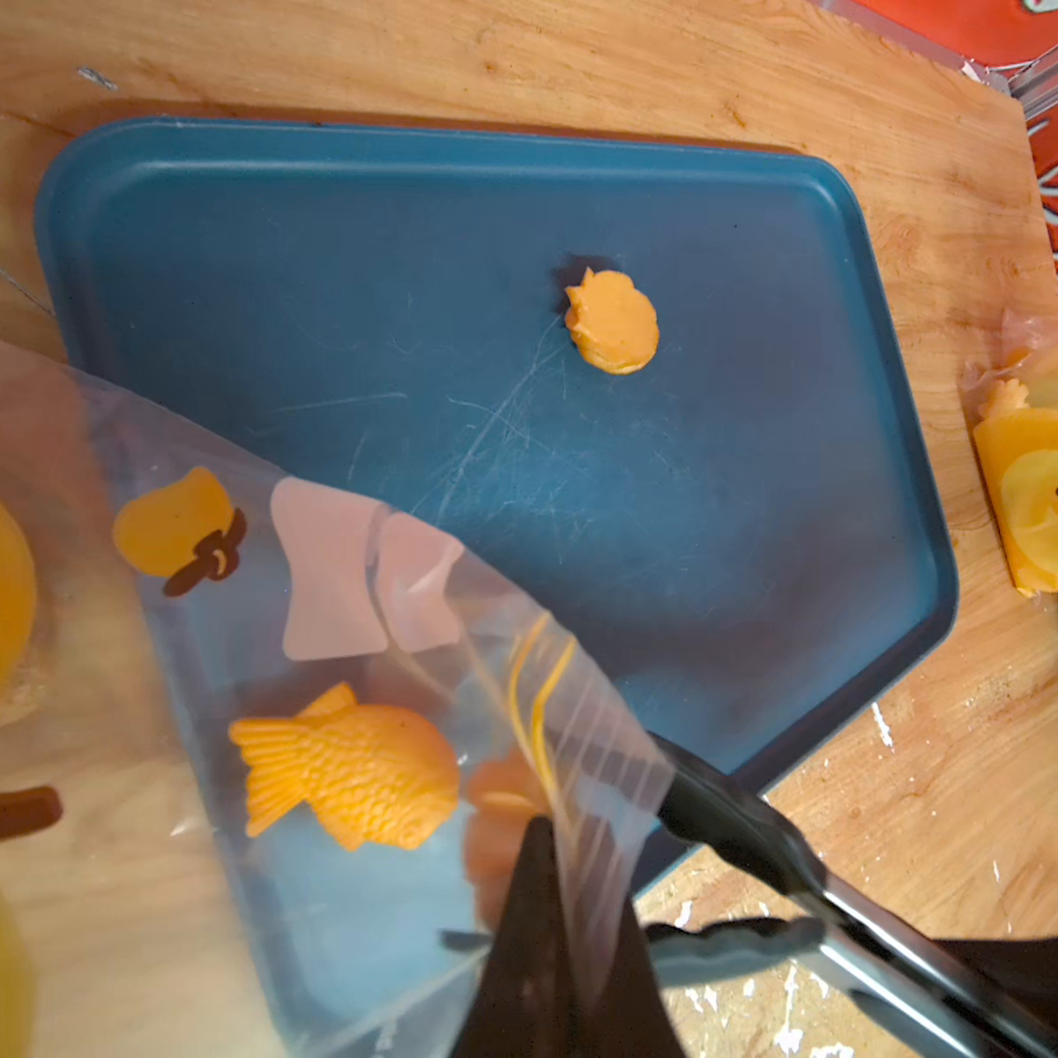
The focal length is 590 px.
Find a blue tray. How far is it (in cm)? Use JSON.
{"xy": [637, 505], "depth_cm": 25.0}
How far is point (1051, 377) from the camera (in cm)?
38.7
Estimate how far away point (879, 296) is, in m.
0.357
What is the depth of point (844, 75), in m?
0.391
